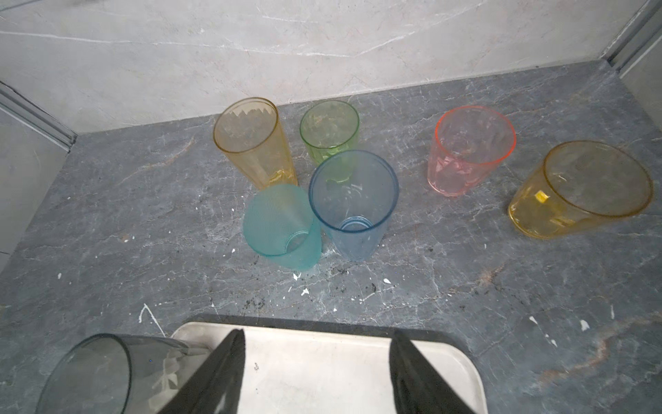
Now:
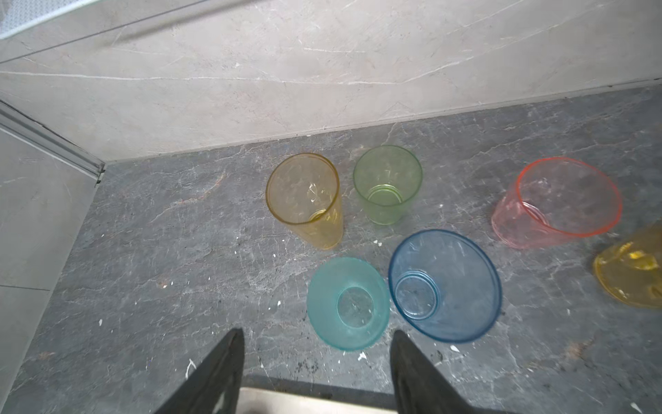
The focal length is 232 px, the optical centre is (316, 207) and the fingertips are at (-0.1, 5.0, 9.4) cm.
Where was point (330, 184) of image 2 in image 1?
[270, 119]
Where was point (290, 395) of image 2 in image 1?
[236, 326]
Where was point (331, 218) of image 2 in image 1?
[272, 154]
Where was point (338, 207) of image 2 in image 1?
[278, 144]
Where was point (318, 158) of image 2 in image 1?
[262, 102]
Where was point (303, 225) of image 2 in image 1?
[243, 154]
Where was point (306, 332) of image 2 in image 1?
[256, 274]
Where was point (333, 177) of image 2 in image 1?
[274, 115]
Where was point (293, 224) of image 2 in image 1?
[234, 153]
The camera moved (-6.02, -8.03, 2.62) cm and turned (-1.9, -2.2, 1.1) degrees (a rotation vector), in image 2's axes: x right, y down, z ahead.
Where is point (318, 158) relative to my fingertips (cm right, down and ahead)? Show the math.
Match in image 1: (262, 102)
Lens distortion: small, but non-square pixels can throw off triangulation
Depth: about 26.2 cm
Right of the camera: about 0.2 cm
Down from the camera: about -5.2 cm
From the fingertips = (right, down, depth) - fingertips = (0.2, -5.2, 26.2) - (-0.1, 5.0, 9.4) = (0.3, -10.2, 16.8) cm
Is that point where the fingertips would close? no
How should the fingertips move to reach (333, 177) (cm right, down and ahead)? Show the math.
Match in image 1: (274, 115)
Lens distortion: small, but non-square pixels can throw off triangulation
Depth: about 25.7 cm
Right of the camera: about 1.9 cm
Down from the camera: about -3.1 cm
From the fingertips = (right, down, depth) - fingertips = (1.9, -3.1, 25.7) - (-0.1, 5.0, 9.4) = (2.0, -8.1, 16.3) cm
Is that point where the fingertips would close? no
